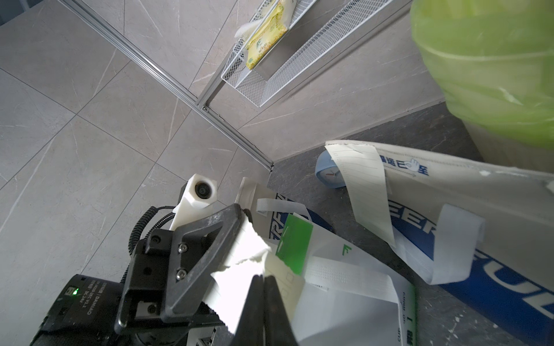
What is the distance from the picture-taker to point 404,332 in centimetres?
26.4

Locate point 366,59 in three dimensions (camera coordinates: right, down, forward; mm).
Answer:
(244, -259, 471)

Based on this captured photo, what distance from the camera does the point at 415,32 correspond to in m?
0.183

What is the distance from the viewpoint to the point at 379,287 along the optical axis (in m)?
0.206

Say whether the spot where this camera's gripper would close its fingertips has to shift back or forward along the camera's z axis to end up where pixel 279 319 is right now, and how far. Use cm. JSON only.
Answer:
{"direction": "back", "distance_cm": 3.0}

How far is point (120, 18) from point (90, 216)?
1.947 feet

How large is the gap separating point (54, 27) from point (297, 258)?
0.950m

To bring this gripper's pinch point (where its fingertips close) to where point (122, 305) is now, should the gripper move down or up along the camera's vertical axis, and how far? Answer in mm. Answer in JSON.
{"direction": "down", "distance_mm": 35}

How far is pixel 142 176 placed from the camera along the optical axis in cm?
67.3

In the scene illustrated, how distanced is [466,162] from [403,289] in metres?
0.243

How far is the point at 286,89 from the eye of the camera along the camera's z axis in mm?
620

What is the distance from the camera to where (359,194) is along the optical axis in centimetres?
26.3

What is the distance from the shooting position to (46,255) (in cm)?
51.1

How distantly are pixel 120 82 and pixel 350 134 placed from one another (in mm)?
821

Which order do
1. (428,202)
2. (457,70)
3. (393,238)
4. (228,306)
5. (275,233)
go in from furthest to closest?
(275,233) → (393,238) → (428,202) → (457,70) → (228,306)

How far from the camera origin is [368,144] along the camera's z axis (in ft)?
0.661

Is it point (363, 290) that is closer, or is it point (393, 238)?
point (363, 290)

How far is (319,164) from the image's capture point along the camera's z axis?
1.744 ft

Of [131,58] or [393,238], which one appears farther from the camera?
[131,58]

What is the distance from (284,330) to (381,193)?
205 mm

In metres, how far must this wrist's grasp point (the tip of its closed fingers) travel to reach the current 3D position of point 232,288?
0.036

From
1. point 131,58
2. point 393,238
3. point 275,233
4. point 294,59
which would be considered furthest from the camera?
point 131,58

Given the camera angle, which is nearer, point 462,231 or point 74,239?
point 462,231

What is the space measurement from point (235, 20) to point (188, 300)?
1.917ft

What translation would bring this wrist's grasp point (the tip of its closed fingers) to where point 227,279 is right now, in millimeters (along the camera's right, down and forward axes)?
(-26, 12, 28)

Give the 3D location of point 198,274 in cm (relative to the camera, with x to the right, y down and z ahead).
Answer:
(-4.3, 6.0, 12.3)

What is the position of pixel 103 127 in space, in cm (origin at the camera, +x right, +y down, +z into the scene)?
(-53.3, -14.0, 63.3)
